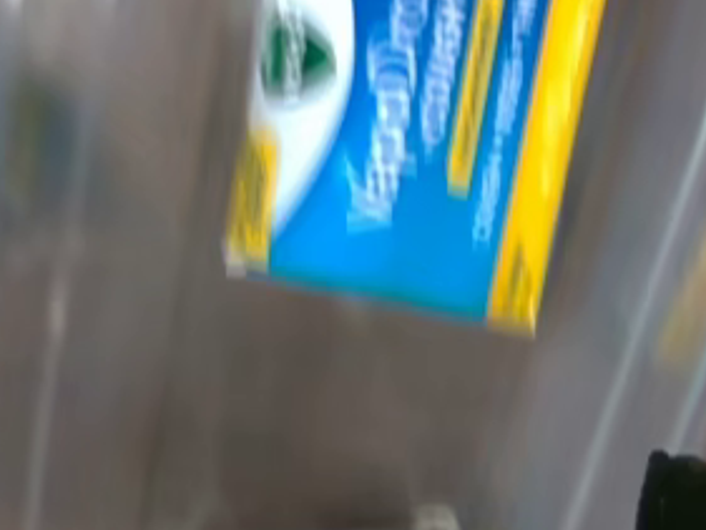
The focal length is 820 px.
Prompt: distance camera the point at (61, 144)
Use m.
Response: 0.244

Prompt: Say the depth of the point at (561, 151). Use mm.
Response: 189

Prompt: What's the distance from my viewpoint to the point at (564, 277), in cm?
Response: 23.4

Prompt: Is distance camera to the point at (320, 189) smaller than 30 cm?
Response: yep

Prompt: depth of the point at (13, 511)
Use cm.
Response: 29.0

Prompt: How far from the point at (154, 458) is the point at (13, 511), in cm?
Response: 6.0

